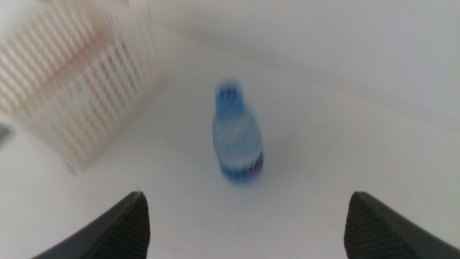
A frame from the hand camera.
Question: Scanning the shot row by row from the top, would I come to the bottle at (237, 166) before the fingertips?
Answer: yes

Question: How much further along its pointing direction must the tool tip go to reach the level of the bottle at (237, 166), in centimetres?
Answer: 28.7

